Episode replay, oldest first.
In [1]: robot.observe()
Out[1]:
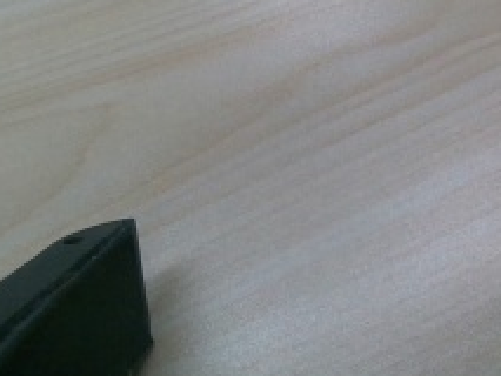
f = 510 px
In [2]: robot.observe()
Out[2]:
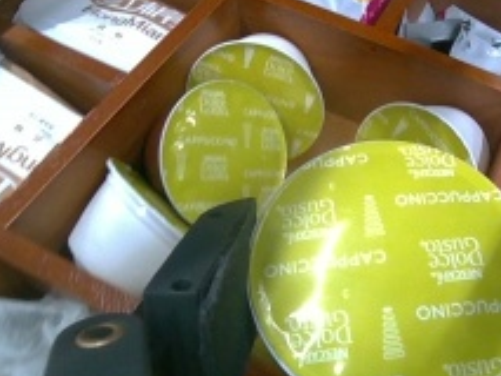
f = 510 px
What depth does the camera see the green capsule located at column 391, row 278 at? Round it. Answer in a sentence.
I'd estimate 3 in.
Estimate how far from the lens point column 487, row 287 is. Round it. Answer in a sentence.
That's 3 in.
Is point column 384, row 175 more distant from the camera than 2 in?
Yes
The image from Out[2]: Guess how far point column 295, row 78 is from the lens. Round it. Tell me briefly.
Estimated at 7 in.
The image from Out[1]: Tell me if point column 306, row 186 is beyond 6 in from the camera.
No
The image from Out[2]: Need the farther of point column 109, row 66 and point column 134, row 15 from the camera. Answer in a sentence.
Point column 134, row 15 is the farther one.
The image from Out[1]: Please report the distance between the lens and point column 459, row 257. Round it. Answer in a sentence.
Point column 459, row 257 sits about 4 in away.
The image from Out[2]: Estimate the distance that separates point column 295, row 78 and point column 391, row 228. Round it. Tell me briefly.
Straight line: 5 in.
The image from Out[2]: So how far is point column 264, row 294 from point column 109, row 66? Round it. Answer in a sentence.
I'd say 5 in.
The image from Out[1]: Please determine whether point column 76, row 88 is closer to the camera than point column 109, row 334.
No
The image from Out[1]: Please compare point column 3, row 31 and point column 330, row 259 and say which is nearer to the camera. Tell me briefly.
Going with point column 330, row 259.
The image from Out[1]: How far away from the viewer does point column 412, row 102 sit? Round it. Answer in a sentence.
That's 5 in.
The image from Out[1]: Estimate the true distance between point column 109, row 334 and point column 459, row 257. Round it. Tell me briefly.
Looks like 3 in.
